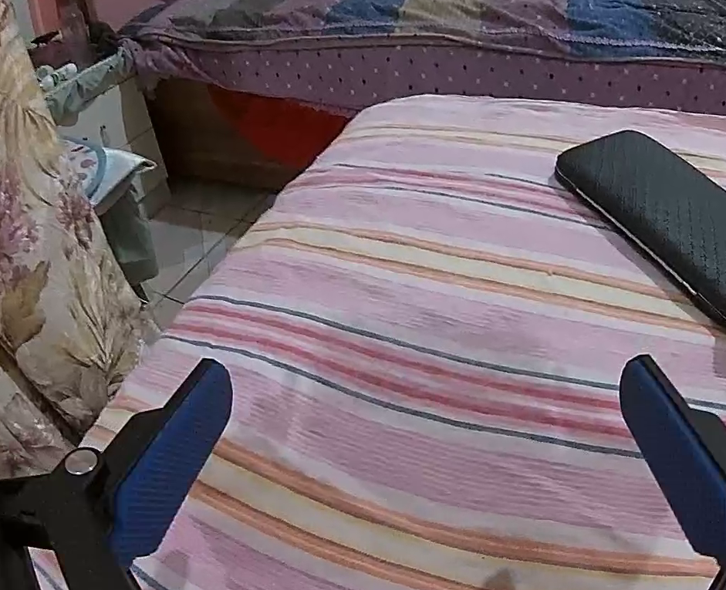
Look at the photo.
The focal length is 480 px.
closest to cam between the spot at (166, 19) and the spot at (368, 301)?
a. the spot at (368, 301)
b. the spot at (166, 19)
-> a
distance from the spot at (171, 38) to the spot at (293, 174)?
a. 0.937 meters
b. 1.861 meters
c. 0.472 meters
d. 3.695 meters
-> c
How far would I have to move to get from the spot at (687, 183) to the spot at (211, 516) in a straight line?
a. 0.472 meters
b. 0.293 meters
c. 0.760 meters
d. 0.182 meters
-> b
